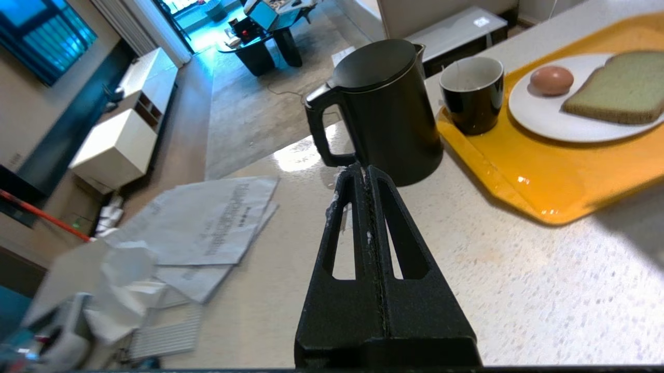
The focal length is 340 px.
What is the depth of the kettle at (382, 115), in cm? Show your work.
Real span: about 17.6 cm
Opposite edges: (309, 129), (430, 106)
Span in pixels = sqrt((430 - 309)^2 + (129 - 106)^2) = 123 px
Distance = focal length * real span / span in pixels = 340 * 17.6 / 123 = 48.7 cm
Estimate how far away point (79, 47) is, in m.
3.014
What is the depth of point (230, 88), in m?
3.337
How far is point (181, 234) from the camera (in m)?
0.668
